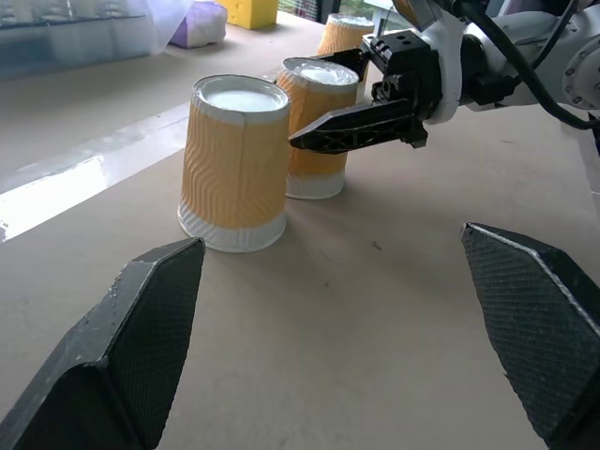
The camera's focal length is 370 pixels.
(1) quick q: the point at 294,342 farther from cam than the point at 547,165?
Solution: nope
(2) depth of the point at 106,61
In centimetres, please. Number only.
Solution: 40.7
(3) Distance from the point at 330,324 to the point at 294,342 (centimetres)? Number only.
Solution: 2.2
